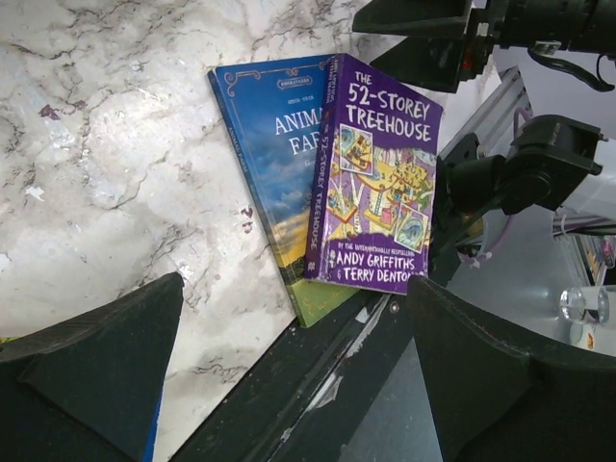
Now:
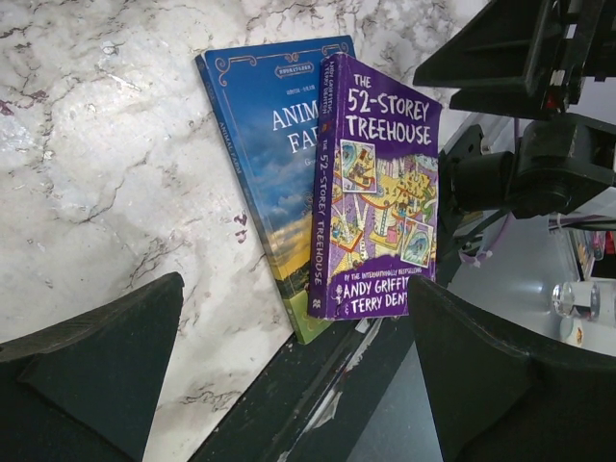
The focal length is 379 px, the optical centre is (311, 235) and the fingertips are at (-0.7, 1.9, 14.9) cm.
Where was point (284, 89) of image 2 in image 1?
[285, 99]
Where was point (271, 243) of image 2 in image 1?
[274, 233]
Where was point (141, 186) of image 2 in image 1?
[161, 180]
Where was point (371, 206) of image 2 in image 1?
[366, 186]
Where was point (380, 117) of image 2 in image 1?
[379, 111]
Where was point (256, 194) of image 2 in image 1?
[260, 190]
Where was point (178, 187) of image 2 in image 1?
[192, 182]
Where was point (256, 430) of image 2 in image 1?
[262, 405]
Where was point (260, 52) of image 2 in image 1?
[264, 67]
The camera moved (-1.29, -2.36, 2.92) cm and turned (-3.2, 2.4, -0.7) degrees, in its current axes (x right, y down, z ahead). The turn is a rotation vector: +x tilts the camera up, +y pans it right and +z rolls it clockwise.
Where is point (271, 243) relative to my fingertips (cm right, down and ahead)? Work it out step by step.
Match in image 1: (274, 233)
Lens distortion: small
Without the rotation = (274, 233) rotated by (3.2, -2.4, 0.7) degrees = (258, 211)
Shift in y = 211 - 243 = -32 px
Pixels from centre = 211 - 235 = -24 px
Depth = (focal length * move down - pixels from centre * move ahead) / shift = (379 * (-2.36) - (-24) * 2.92) / (-32) = (-894.44 - (-70.08)) / (-32) = -824.36 / (-32) = 25.8 cm
Right of the camera = (x - centre x) * depth / focal length = (271 - 311) * 25.8 / 379 = -2.7 cm
Down from the camera = (y - centre y) * depth / focal length = (243 - 235) * 25.8 / 379 = 0.5 cm
Offset = (right, down, depth) - fingertips = (-2.7, 0.5, 25.8) - (-0.7, 1.9, 14.9) = (-2.0, -1.4, 10.9) cm
Is that point where the fingertips would close? no
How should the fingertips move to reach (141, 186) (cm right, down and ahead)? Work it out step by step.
Match in image 1: (161, 180)
Lens distortion: small
Without the rotation = (161, 180) rotated by (3.2, -2.4, 0.7) degrees = (142, 155)
Shift in y = 155 - 186 = -31 px
Pixels from centre = 155 - 235 = -80 px
Depth = (focal length * move down - pixels from centre * move ahead) / shift = (379 * (-2.36) - (-80) * 2.92) / (-31) = (-894.44 - (-233.6)) / (-31) = -660.84 / (-31) = 21.3 cm
Right of the camera = (x - centre x) * depth / focal length = (141 - 311) * 21.3 / 379 = -9.6 cm
Down from the camera = (y - centre y) * depth / focal length = (186 - 235) * 21.3 / 379 = -2.8 cm
Offset = (right, down, depth) - fingertips = (-9.6, -2.8, 21.3) - (-0.7, 1.9, 14.9) = (-8.9, -4.7, 6.4) cm
Is that point where the fingertips would close? no
